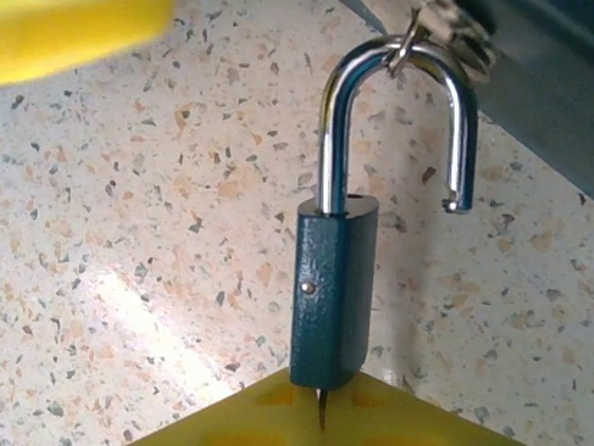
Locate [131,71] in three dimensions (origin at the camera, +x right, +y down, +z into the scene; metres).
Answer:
(-0.039, -0.036, 0.133)

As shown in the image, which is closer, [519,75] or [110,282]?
[519,75]

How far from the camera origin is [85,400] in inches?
5.47

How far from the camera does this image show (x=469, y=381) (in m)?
0.112

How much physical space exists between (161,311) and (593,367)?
9.1cm

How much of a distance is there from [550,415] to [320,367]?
56 millimetres

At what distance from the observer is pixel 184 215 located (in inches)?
5.12

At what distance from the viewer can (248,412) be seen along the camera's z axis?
7.8cm

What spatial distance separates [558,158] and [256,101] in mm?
63

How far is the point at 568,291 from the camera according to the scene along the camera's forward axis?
0.349ft

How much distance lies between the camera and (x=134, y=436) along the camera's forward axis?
5.32 inches

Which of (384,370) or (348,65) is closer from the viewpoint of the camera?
(348,65)

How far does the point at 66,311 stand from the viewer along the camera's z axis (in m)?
0.140

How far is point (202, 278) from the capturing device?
0.424ft

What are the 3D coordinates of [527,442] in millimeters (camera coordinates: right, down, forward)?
(45, 42, 110)

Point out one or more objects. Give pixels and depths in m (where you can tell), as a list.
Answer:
- speckled table (69, 271): 0.139 m
- small ring (406, 52)
- key (321, 403): 0.080 m
- shackle (335, 127): 0.078 m

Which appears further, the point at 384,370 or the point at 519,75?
the point at 384,370
